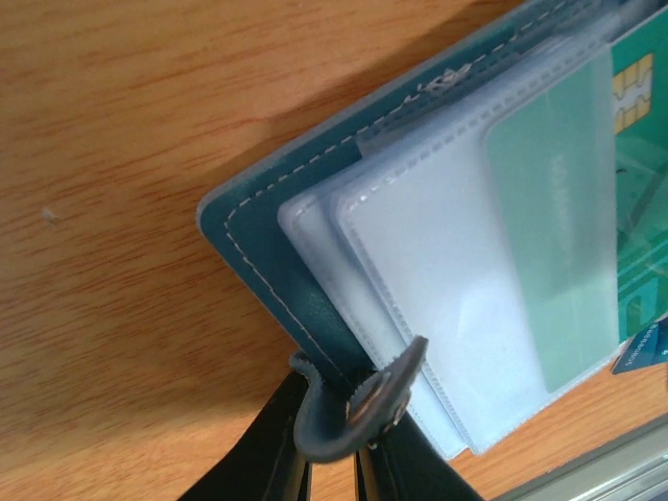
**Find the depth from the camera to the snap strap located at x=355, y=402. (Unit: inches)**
3.2in, roughly.

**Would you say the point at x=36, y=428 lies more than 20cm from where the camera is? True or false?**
false

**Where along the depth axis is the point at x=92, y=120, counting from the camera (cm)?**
It's 5.5cm away.

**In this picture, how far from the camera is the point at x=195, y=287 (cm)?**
The point at x=195, y=287 sits about 7.3cm away.

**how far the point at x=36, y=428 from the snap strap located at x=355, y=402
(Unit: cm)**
Around 6.2cm.

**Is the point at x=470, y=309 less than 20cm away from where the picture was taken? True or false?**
true

